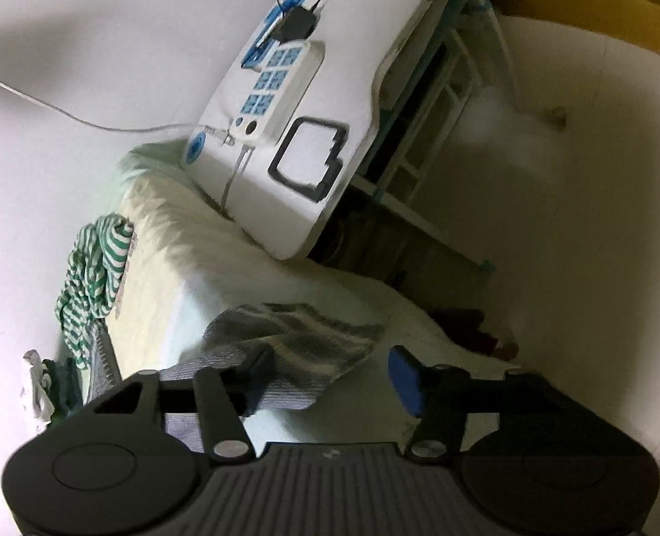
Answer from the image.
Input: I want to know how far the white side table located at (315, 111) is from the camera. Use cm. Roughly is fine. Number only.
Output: 39
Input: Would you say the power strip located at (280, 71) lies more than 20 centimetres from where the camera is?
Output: Yes.
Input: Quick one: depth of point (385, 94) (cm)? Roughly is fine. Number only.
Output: 37
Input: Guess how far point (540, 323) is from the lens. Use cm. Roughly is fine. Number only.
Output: 69
